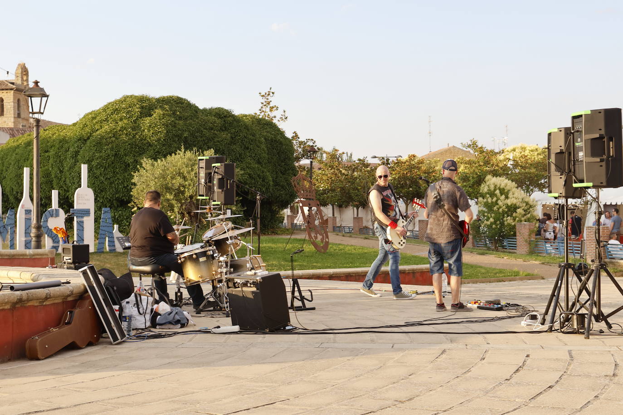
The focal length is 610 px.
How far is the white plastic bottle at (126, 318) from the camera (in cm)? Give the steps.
Endpoints: (126, 300), (127, 336)
Physical span ≈ 37.9 cm
Span in pixels = √((127 - 126)² + (336 - 300)²) = 36 px
Depth = focal length · physical span / span in pixels = 610 · 37.9 / 36 = 642.2 cm
